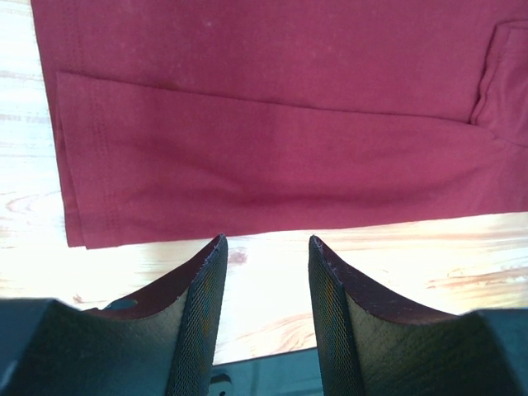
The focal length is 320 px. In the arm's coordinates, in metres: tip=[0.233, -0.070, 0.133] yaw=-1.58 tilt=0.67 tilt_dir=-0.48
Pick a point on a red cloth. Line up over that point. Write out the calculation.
Red cloth: pixel (208, 119)
Going straight down, the gripper lands at: (216, 186)
Offset right in the image ~ -0.004 m
Offset up in the image ~ 0.053 m
Image right, in the arm's axes = (cos(yaw), sin(yaw)) = (cos(-1.58), sin(-1.58)) = (-0.009, -1.000)
Image up, in the arm's axes = (-sin(yaw), cos(yaw)) = (1.000, -0.009)
Move = offset right * image right + offset up * image up = -0.004 * (-0.009, -1.000) + 0.053 * (1.000, -0.009) = (0.053, 0.004) m
Target = tip + move = (0.233, -0.070) + (0.053, 0.004) = (0.286, -0.066) m
Distance to move = sqrt(0.053**2 + 0.004**2) = 0.053 m
Lined up before moving (within 0.02 m)? 0.053 >= 0.02, so no
